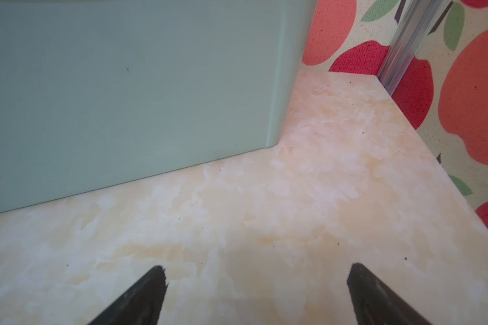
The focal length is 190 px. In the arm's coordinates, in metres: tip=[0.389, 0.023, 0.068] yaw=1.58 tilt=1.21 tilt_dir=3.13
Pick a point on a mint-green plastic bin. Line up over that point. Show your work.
Mint-green plastic bin: at (124, 90)
Going straight down, the gripper lands at: (249, 300)
Gap right in the picture: about -0.089 m
Gap up in the picture: about 0.096 m
Picture right, in the arm's axes = (cos(yaw), sin(yaw)) = (cos(1.58), sin(1.58)) = (-0.009, 1.000)
Picture up, in the arm's axes = (-sin(yaw), cos(yaw)) = (-1.000, -0.009)
Move = gap right * picture right + gap up * picture up = -0.089 * (-0.009, 1.000) + 0.096 * (-1.000, -0.009) = (-0.095, -0.090) m
New position = tip + move = (0.389, 0.023) + (-0.095, -0.090) = (0.294, -0.067) m
Distance to move = sqrt((-0.095)^2 + (-0.090)^2) = 0.131 m
Lined up before the move (within 0.02 m)? 0.131 >= 0.02, so no
